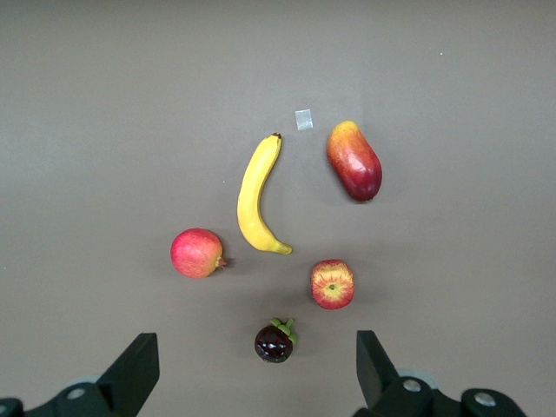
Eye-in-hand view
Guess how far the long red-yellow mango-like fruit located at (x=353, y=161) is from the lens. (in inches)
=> About 18.8 in from the camera.
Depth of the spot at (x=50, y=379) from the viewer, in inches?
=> 23.9 in, roughly.
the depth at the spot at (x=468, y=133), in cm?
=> Close to 51.2 cm.
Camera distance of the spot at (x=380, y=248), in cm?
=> The depth is 53.9 cm.
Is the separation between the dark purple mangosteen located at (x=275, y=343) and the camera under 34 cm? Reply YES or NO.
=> NO
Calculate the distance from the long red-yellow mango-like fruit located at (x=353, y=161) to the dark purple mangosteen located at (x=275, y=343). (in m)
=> Best guess: 0.297 m.
